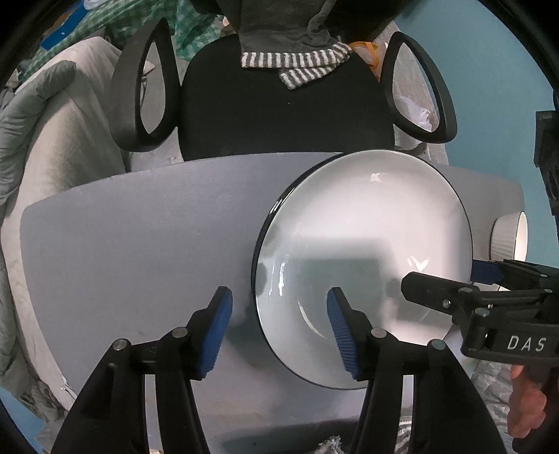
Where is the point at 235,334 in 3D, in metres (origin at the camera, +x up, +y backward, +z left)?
(-0.083, -0.161, 0.035)

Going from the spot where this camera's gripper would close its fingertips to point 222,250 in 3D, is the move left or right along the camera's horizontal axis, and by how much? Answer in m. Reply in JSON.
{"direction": "left", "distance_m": 0.042}

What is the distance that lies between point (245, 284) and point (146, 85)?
97.4 cm

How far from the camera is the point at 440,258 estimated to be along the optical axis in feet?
0.51

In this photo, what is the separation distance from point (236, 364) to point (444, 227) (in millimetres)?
223

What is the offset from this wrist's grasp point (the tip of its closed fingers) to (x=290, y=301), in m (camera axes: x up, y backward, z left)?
(-0.013, -0.016, -0.009)

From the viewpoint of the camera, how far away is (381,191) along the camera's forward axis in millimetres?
149

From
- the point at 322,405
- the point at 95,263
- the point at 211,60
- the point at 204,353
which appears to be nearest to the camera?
the point at 204,353

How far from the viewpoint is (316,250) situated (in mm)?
150

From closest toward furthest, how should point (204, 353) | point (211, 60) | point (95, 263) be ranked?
point (204, 353), point (95, 263), point (211, 60)

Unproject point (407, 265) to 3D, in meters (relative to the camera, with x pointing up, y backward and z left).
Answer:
(-0.027, -0.163, -0.113)

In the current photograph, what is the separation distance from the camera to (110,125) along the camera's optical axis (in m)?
0.20

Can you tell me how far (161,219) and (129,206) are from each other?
0.03 m

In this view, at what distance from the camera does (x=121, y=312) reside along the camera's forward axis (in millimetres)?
144

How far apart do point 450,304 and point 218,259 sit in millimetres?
159

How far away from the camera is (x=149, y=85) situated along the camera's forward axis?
2.047 ft

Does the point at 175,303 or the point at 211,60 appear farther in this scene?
the point at 211,60

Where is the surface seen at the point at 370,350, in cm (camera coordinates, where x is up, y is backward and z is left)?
(-4.6, -7.1, -3.7)

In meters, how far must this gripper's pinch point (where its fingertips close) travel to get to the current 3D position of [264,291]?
0.01

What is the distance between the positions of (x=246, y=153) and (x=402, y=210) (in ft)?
0.95

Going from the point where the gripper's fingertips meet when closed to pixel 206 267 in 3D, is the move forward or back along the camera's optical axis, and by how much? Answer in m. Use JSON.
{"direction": "forward", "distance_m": 0.025}

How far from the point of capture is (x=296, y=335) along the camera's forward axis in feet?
0.46

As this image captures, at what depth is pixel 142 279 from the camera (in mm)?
146

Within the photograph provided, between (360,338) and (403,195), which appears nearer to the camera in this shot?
(360,338)

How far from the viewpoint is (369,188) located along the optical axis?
0.483 ft

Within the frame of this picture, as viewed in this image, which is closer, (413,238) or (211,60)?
(413,238)

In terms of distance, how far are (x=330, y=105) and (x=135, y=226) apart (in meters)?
0.41
